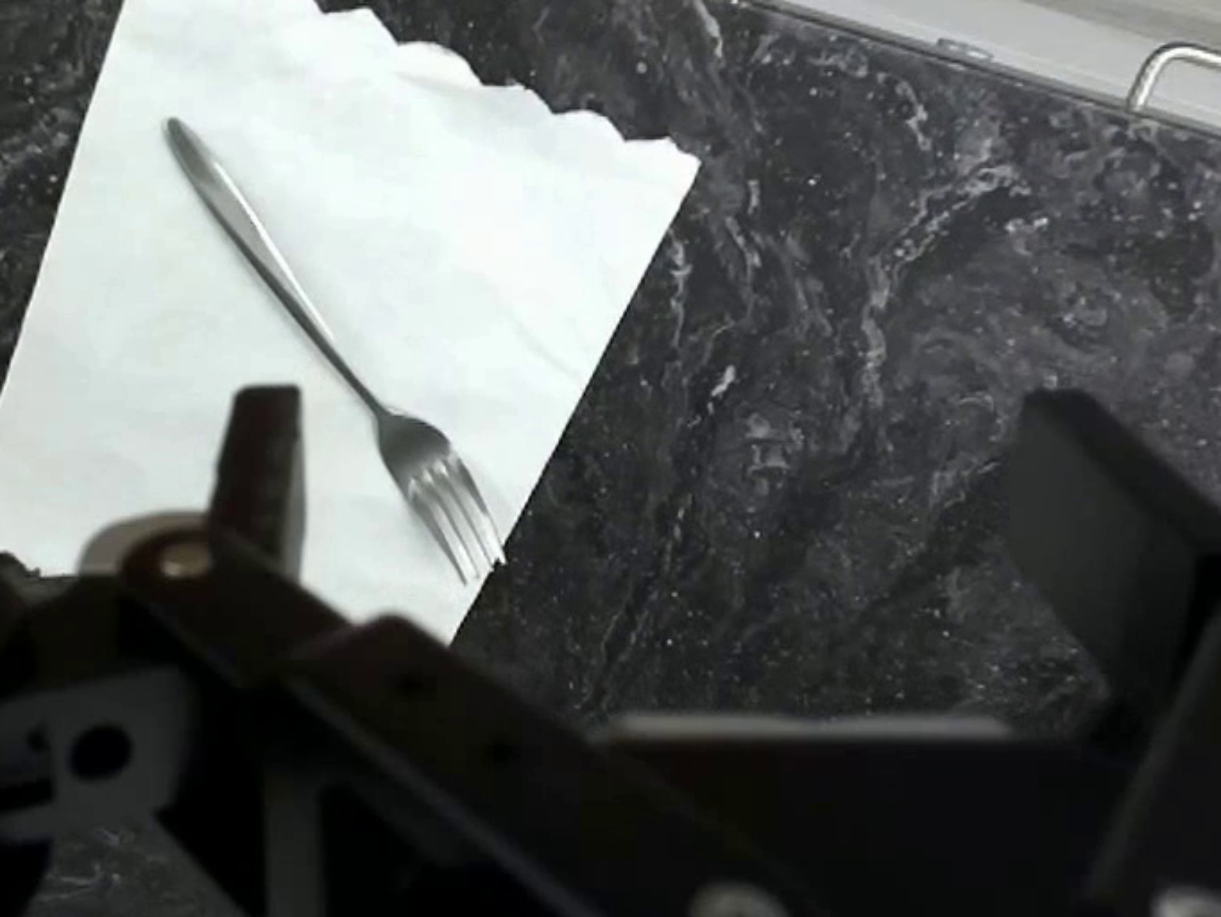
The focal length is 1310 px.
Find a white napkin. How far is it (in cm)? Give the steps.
Position in the image: (468, 214)
Edge pixels: (53, 236), (571, 409)
Span in pixels = sqrt((571 - 53)^2 + (409 - 236)^2) = 546 px
Physical span: about 19.5 cm
Distance = focal length * physical span / span in pixels = 1310 * 19.5 / 546 = 46.8 cm
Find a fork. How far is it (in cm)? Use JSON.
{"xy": [412, 446], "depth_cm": 48.7}
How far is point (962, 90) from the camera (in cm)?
43.4
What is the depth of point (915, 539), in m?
0.499
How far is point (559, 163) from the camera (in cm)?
44.2
